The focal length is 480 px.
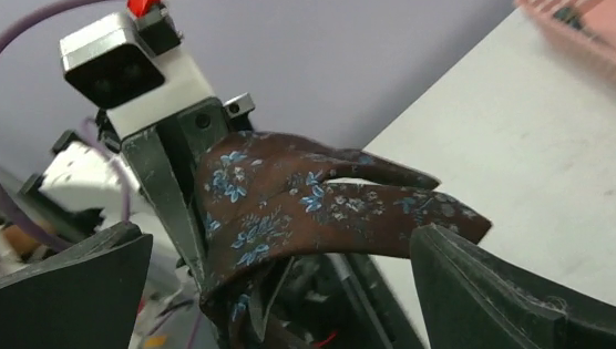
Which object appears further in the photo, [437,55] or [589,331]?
[437,55]

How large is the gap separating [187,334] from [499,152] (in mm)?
574

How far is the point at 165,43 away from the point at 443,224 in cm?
16.9

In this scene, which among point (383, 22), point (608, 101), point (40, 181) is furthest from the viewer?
point (383, 22)

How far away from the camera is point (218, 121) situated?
0.805ft

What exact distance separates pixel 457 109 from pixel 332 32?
221 millimetres

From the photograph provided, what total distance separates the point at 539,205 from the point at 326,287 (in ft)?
0.868

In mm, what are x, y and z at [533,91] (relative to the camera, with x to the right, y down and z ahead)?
(290, -107, 628)

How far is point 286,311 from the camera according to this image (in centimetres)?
56.3

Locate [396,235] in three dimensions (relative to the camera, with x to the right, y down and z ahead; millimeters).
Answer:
(31, 22, 175)

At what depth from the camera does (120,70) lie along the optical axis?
0.781 feet

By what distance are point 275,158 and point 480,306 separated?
0.140m

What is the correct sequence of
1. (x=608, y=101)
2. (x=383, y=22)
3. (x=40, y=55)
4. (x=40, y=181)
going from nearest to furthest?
(x=40, y=181) → (x=608, y=101) → (x=40, y=55) → (x=383, y=22)

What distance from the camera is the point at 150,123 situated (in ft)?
0.836

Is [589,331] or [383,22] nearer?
[589,331]

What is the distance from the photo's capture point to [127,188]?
448 millimetres

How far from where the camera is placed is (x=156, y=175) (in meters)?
0.243

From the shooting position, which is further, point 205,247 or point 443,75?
point 443,75

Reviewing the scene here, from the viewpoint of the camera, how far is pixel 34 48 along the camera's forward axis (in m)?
0.637

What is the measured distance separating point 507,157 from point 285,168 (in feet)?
1.480

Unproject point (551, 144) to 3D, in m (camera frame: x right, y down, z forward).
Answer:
(0.279, -0.034, 0.561)

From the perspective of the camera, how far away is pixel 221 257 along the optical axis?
0.660 feet

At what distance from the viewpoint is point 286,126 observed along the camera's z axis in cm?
80.2
